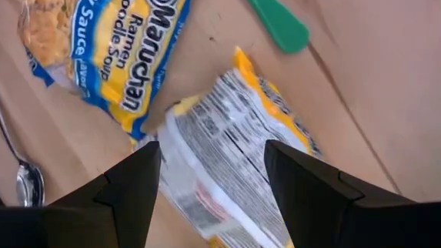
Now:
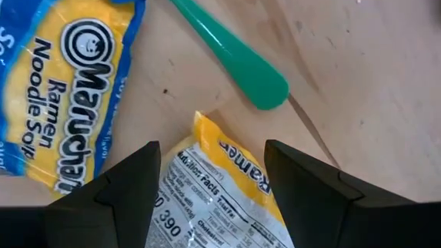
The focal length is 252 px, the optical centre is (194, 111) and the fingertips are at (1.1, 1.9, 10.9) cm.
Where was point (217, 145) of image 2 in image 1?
[251, 73]
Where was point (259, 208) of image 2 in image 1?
[280, 124]
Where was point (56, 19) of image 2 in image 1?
out of view
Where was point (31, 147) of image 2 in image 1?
[107, 69]
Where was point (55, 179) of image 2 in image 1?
[120, 98]
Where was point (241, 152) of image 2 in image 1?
[267, 84]
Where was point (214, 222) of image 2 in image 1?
[244, 126]
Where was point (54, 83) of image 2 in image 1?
[135, 17]
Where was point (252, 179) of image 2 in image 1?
[275, 103]
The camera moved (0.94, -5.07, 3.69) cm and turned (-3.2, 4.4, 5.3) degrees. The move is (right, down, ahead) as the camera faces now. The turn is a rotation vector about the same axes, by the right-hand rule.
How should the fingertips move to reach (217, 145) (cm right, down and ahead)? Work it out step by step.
In image 1: (251, 73)
Lens distortion: small
Without the rotation = (251, 73) rotated by (3.2, -4.4, -5.3) degrees = (227, 55)
Disparity in y = 55 - 145 = -90 px
Pixels from centre = 55 - 111 = -56 px
Depth = (focal length · move down - pixels from centre · move ahead) / disparity = (252 · (-5.07) - (-56) · 3.69) / (-90) = (-1277.64 - (-206.64)) / (-90) = -1071 / (-90) = 11.9 cm
Right of the camera = (x - centre x) · depth / focal length = (217 - 194) · 11.9 / 252 = 1.1 cm
Down from the camera = (y - centre y) · depth / focal length = (145 - 111) · 11.9 / 252 = 1.6 cm
Offset = (right, down, depth) - fingertips = (1.1, 1.6, 11.9) - (1.1, 1.9, 10.9) = (0.0, -0.3, 1.0) cm
Between the fingers? maybe
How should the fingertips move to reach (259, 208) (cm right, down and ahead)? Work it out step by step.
In image 1: (280, 124)
Lens distortion: small
Without the rotation = (280, 124) rotated by (3.2, -4.4, -5.3) degrees = (259, 103)
Disparity in y = 103 - 208 = -105 px
Pixels from centre = 103 - 111 = -8 px
Depth = (focal length · move down - pixels from centre · move ahead) / disparity = (252 · (-5.07) - (-8) · 3.69) / (-105) = (-1277.64 - (-29.52)) / (-105) = -1248.12 / (-105) = 11.9 cm
Right of the camera = (x - centre x) · depth / focal length = (259 - 194) · 11.9 / 252 = 3.1 cm
Down from the camera = (y - centre y) · depth / focal length = (208 - 111) · 11.9 / 252 = 4.6 cm
Offset = (right, down, depth) - fingertips = (3.1, 4.6, 11.9) - (1.1, 1.9, 10.9) = (2.0, 2.7, 1.0) cm
Between the fingers? no
